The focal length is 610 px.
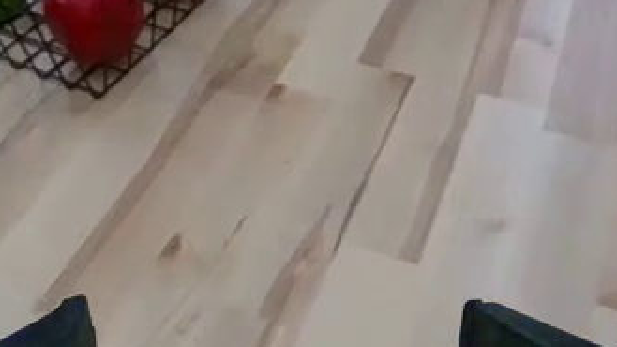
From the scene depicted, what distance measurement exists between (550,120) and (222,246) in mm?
232

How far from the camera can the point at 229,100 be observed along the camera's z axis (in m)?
0.418

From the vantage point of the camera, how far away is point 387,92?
431 mm

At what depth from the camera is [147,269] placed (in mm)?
320

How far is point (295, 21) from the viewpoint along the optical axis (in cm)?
48.4

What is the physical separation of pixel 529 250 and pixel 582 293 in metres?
0.033

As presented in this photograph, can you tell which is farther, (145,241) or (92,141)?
(92,141)

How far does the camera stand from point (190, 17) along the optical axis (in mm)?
483

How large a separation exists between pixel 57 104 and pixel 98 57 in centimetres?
4.4

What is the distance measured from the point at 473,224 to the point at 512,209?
2.7cm

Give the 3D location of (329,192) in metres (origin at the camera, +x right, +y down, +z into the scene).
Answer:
(0.011, 0.012, 0.366)

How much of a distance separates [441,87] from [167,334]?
0.255 m

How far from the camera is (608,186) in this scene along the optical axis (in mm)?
382

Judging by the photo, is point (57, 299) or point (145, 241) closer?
point (57, 299)

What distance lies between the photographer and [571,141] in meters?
0.406

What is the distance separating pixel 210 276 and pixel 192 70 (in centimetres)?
17.9

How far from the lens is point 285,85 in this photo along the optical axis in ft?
1.416

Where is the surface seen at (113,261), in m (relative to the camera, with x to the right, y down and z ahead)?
(-0.107, 0.048, 0.321)

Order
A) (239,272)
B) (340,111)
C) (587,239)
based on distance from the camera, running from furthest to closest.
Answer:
(340,111)
(587,239)
(239,272)

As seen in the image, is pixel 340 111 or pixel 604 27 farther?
pixel 604 27

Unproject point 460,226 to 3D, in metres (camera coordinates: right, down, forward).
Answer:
(0.084, 0.030, 0.355)

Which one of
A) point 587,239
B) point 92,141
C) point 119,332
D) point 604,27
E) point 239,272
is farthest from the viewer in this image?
point 604,27

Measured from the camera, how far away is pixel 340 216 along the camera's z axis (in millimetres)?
354
